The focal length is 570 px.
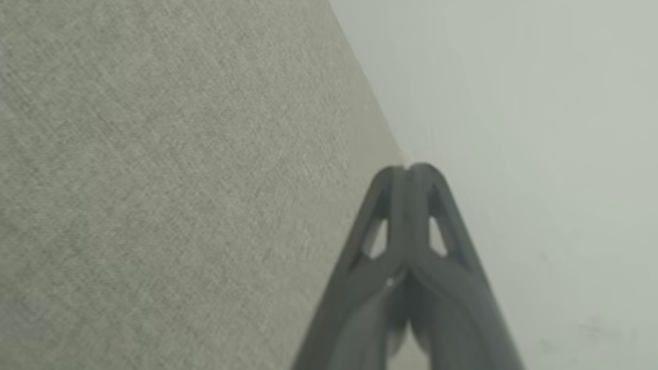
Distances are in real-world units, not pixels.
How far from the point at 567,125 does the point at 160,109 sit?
1.807 feet

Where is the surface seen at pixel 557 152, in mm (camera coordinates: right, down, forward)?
(284, -40, 678)

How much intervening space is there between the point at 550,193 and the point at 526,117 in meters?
0.123

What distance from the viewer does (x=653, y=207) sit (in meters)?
0.696

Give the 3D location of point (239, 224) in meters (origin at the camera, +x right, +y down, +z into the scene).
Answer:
(-0.037, 0.016, 0.254)

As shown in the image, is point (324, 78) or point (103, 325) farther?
point (324, 78)

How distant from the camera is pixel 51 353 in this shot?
17.4cm

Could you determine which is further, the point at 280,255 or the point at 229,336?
the point at 280,255

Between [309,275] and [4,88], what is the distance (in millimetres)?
160

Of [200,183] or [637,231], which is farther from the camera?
[637,231]

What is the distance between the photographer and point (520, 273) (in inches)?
32.16

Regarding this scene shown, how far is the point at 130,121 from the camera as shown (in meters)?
0.213

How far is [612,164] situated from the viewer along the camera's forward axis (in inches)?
26.35

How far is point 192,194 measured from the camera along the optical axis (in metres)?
0.234

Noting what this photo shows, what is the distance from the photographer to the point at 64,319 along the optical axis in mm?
179

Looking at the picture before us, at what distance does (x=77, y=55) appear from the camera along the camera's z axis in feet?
0.656

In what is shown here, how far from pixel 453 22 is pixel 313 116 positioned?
1.090 ft

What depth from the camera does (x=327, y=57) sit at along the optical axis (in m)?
0.376

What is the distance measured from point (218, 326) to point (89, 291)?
57 millimetres

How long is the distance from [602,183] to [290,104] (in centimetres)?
53.2

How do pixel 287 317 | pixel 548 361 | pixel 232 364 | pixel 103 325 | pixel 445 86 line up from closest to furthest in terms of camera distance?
pixel 103 325, pixel 232 364, pixel 287 317, pixel 445 86, pixel 548 361

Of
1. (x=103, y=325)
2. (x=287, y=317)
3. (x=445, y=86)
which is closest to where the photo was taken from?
(x=103, y=325)

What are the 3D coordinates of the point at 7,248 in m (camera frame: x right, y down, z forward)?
(-0.085, 0.017, 0.169)
